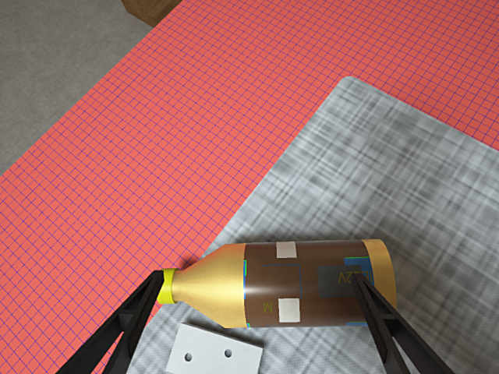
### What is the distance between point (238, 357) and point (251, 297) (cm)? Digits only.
7.1

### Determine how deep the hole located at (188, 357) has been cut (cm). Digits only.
0.7

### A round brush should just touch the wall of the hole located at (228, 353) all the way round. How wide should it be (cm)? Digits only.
0.7

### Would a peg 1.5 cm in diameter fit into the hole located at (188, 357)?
No

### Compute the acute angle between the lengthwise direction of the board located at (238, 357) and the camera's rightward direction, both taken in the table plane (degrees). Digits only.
15

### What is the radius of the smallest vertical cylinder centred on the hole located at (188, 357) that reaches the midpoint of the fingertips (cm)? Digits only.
8.7

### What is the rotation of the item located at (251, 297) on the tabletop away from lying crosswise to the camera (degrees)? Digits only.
1

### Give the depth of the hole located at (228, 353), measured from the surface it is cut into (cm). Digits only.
0.8

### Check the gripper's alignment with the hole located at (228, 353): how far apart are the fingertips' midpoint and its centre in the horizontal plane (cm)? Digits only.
5.9

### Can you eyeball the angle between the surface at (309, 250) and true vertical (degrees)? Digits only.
48

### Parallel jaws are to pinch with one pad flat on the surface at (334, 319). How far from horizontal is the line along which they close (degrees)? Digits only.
31

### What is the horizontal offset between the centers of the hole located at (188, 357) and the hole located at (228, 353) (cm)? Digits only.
3.5

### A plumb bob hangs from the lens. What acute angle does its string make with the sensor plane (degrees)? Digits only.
69

